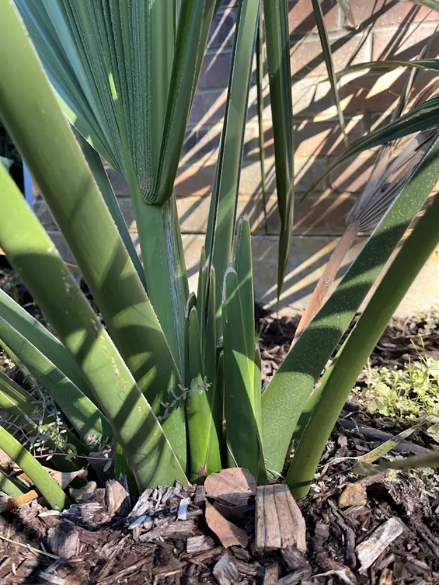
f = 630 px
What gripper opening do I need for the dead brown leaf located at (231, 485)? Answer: The dead brown leaf located at (231, 485): about 5.0 centimeters.
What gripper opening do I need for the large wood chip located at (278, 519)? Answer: The large wood chip located at (278, 519): about 6.0 centimeters.
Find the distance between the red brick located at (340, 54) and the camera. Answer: About 155.8 centimeters from the camera.
